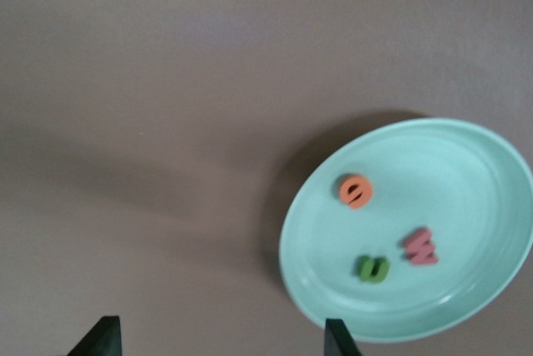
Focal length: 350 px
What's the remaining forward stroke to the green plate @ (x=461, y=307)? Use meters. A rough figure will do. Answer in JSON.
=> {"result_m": 0.13}
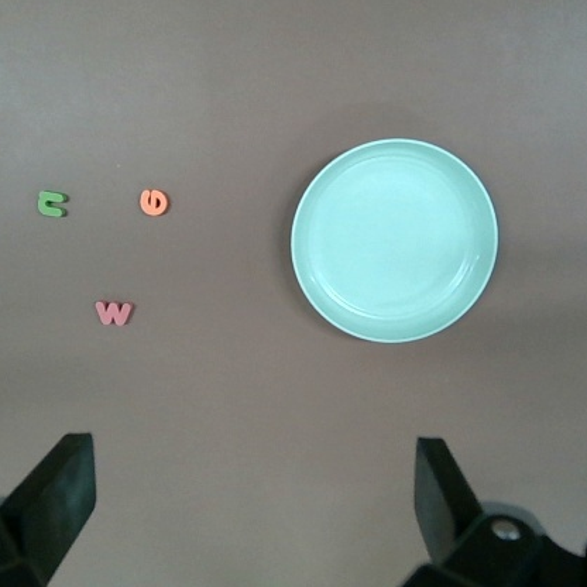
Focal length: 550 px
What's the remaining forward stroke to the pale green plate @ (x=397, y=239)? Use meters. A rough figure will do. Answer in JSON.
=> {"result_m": 0.38}
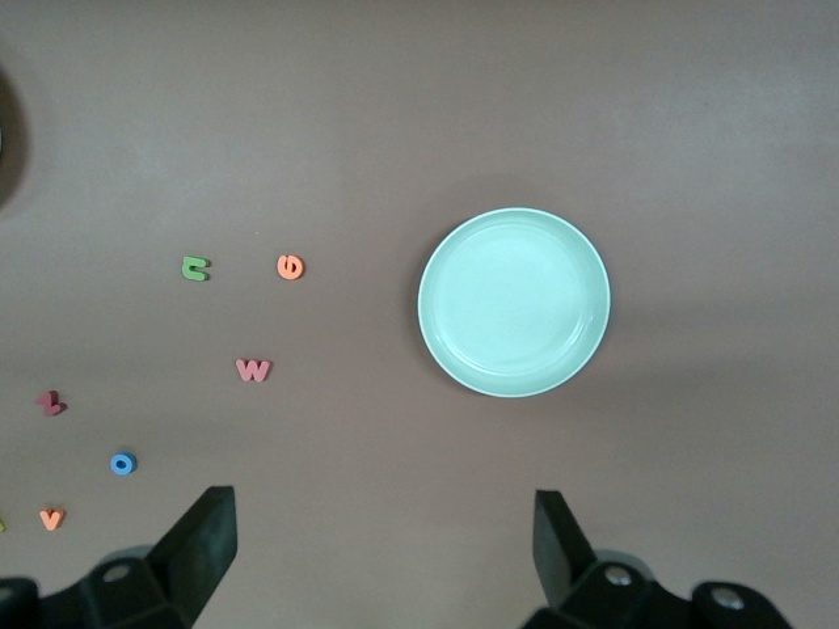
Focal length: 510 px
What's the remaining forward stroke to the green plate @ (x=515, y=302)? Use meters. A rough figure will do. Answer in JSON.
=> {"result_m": 0.38}
